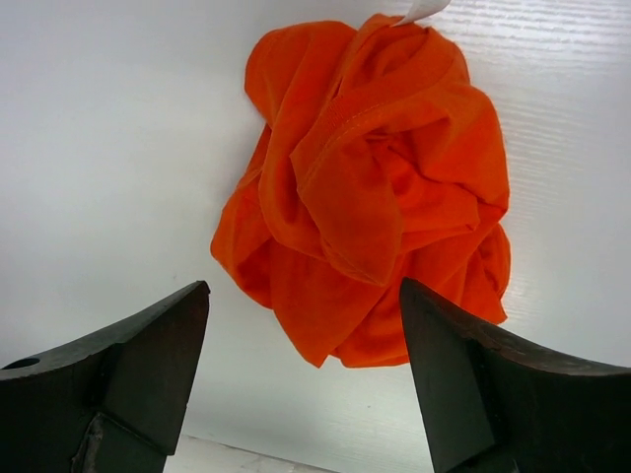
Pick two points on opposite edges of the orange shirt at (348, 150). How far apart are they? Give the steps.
Physical size ≈ 23.5 cm
Endpoints: (322, 22), (392, 366)
Size in pixels = sqrt((392 - 322)^2 + (366 - 22)^2) = 351 px
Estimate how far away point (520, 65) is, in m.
0.250
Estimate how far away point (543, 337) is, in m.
0.311
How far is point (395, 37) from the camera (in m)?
0.200
